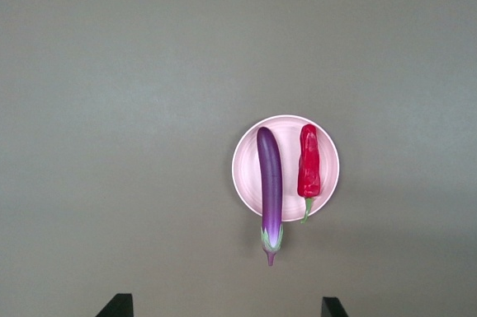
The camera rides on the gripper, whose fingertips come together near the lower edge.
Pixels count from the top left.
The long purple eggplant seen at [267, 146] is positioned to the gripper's right.
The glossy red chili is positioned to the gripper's right.
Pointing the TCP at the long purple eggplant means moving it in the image up.
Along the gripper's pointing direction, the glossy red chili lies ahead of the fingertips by 41 cm.
